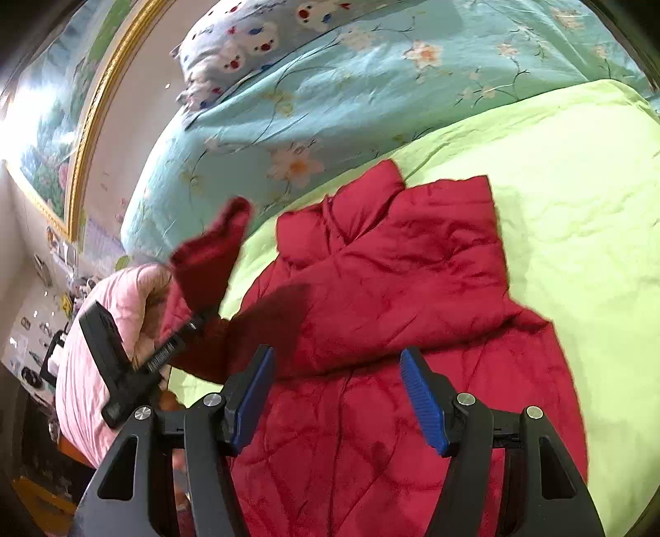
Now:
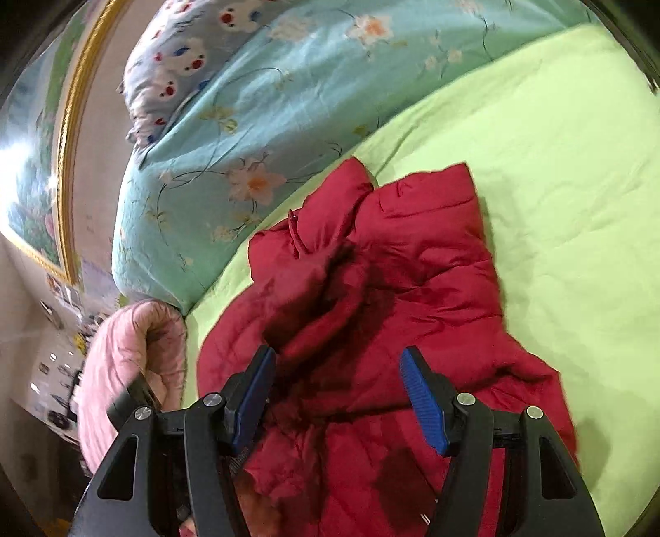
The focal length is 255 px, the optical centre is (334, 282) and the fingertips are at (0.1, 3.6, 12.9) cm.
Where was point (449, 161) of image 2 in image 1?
[473, 173]
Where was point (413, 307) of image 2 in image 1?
[434, 276]
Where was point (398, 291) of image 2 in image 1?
[422, 264]
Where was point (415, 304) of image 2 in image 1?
[435, 274]
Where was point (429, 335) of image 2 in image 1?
[447, 296]
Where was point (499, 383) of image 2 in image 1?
[504, 334]
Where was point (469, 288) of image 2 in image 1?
[483, 265]
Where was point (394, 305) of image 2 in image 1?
[418, 274]
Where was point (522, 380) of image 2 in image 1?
[522, 332]
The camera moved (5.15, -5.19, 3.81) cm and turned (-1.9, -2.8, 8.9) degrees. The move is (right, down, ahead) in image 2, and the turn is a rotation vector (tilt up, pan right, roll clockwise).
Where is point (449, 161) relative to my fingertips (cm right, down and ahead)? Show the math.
Match in image 1: (473, 173)
Lens distortion: too large to triangulate
Depth ~ 25.9 cm
Right of the camera ~ 13.7 cm
Down from the camera ~ -14.5 cm
From the fingertips = (right, down, depth) - fingertips = (13.7, -14.5, 25.9) - (0.1, 3.6, 12.9) = (13.6, -18.1, 13.0) cm
Is that point where the fingertips would close? no
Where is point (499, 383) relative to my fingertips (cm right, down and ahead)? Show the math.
Match in image 1: (504, 334)
Lens distortion: too large to triangulate
Depth ~ 12.9 cm
Right of the camera ~ 10.6 cm
Down from the camera ~ 6.4 cm
From the fingertips = (right, down, depth) - fingertips = (10.6, 6.4, 12.9) - (0.1, 3.6, 12.9) = (10.5, 2.8, 0.0) cm
Is that point where the fingertips would close? no
